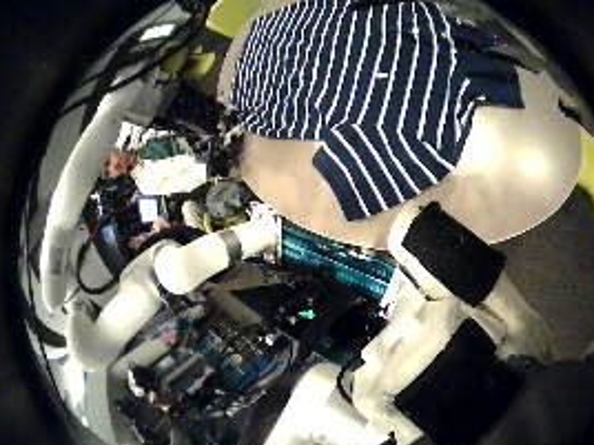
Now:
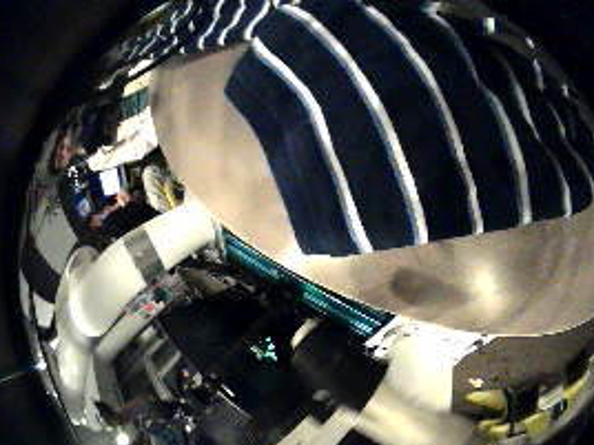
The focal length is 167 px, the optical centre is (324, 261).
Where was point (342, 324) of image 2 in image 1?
[363, 291]
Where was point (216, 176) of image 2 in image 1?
[296, 198]
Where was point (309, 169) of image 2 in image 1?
[345, 192]
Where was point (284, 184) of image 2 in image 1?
[338, 197]
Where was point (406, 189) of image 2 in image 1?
[374, 194]
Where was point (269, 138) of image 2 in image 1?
[331, 182]
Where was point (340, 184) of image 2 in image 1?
[355, 195]
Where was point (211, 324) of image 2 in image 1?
[270, 299]
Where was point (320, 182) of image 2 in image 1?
[349, 195]
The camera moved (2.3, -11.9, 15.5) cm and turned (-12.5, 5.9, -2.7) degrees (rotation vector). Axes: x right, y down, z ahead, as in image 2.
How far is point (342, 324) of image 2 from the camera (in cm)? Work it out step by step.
In image 1: (363, 291)
Lens distortion: small
Without the rotation = (363, 291) rotated by (12.5, -5.9, 2.7) degrees = (344, 255)
Parallax in y = 255 - 324 = -69 px
Pixels from centre = 255 - 261 = -6 px
Depth = (focal length * move down - pixels from centre * move ahead) / parallax = (167 * (-11.9) - (-6) * 15.5) / (-69) = (-1987.3 - (-93)) / (-69) = -1894.3 / (-69) = 27.5 cm
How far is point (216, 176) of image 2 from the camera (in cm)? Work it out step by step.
In image 1: (296, 198)
Lens distortion: too large to triangulate
Depth by eye ~ 13.1 cm
